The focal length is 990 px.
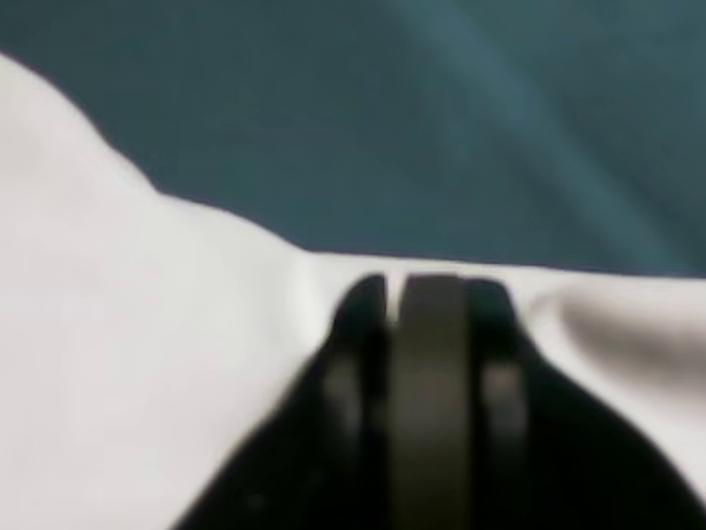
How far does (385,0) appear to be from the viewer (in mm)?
178

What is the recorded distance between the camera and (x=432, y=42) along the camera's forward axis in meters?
0.171

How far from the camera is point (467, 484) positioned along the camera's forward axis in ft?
0.291

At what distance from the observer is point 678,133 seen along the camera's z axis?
143mm

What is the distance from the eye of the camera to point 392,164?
0.168m

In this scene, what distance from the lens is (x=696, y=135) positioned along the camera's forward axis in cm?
14.1

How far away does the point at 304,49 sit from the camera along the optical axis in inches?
7.30

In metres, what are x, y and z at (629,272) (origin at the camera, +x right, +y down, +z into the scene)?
(0.040, 0.001, 0.139)

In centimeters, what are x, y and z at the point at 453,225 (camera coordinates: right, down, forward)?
(1.6, -0.6, 15.8)

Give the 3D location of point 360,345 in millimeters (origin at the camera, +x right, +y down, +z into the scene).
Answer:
(1, 8, 100)

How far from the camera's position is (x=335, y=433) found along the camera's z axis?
91 millimetres

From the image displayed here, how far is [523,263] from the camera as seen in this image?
0.149 metres
